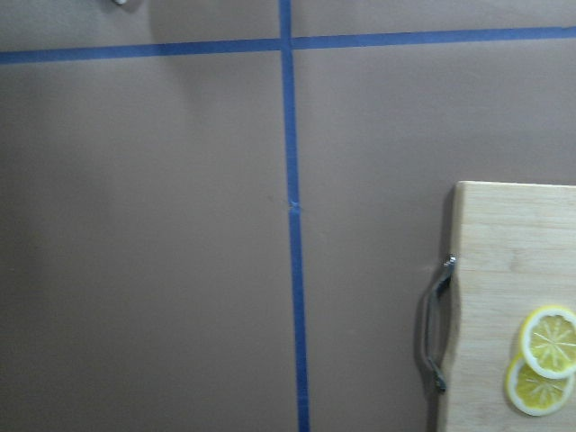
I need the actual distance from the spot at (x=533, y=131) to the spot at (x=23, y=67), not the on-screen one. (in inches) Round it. ~17 in.
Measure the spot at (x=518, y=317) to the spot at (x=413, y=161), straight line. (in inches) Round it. ~6 in.
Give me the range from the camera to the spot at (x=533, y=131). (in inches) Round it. ~14 in.
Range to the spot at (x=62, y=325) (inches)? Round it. ~14 in.
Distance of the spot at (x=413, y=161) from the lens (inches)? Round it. ~14 in.
